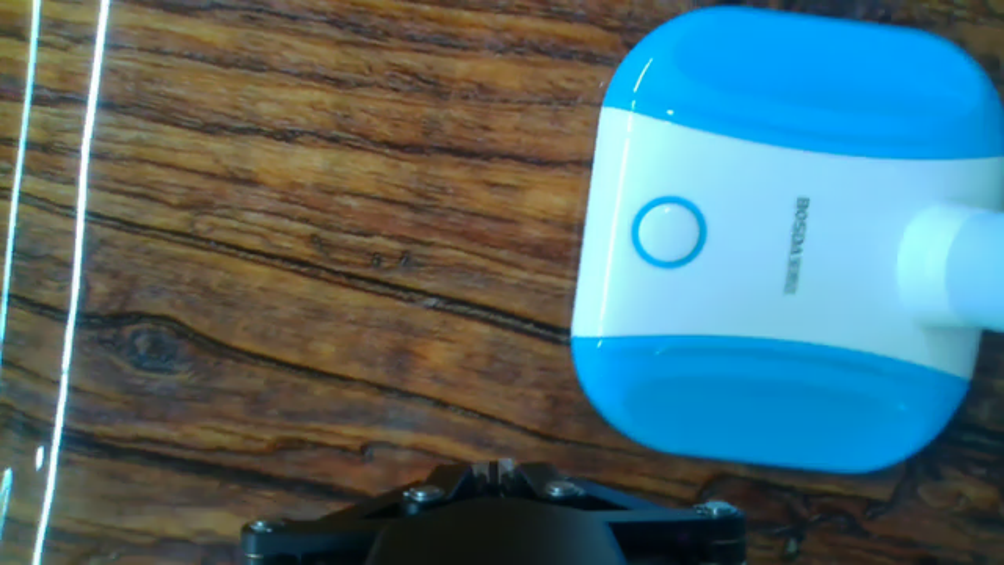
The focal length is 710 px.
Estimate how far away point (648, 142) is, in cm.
26.0
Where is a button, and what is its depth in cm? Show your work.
Pixel: (670, 228)
Edges: (632, 232), (705, 232)
Apparent span = 705 - 632 = 73 px
Real span ≈ 2.6 cm
Depth = focal length · real span / apparent span = 710 · 2.6 / 73 = 25.3 cm
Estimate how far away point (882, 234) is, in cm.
25.1
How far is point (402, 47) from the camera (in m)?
0.289
